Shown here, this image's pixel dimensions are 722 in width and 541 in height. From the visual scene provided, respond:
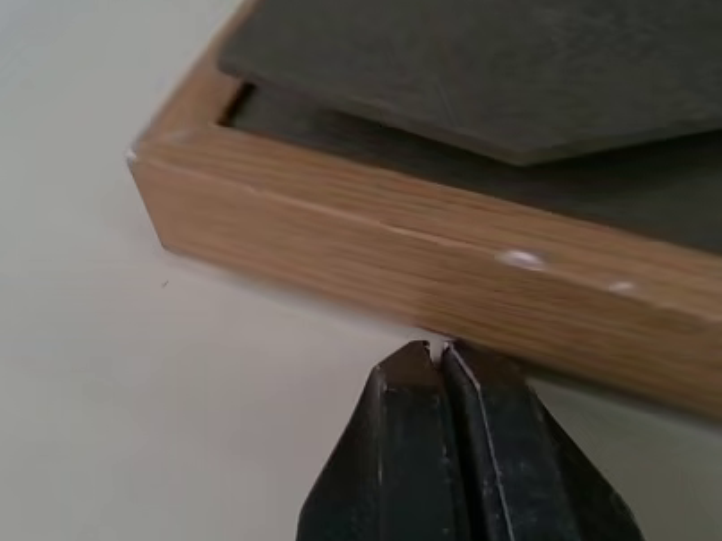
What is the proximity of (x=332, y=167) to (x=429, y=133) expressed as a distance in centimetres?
1.5

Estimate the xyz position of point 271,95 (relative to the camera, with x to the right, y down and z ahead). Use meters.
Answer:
(-0.014, -0.026, 0.110)

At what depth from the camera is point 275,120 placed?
107mm

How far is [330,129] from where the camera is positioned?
0.103 meters

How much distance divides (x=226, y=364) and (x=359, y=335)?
0.022 m

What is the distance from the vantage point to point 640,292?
77mm

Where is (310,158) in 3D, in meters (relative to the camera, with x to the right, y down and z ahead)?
(-0.007, -0.015, 0.098)

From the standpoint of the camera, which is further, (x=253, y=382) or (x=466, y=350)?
(x=253, y=382)

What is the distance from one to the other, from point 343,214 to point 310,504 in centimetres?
3.9

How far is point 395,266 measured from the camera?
94mm

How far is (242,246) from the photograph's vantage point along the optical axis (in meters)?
0.109

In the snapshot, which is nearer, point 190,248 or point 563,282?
point 563,282

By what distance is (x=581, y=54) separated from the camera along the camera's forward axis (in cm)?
9.3

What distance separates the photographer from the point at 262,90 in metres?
0.112

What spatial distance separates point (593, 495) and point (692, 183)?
1.72 inches

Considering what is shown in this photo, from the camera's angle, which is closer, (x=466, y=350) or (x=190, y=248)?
(x=466, y=350)

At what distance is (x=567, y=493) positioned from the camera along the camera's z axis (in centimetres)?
6.2

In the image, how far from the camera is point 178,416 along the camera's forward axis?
0.106m

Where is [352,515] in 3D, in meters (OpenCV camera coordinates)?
(-0.001, 0.022, 0.061)

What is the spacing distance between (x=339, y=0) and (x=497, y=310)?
0.171 ft
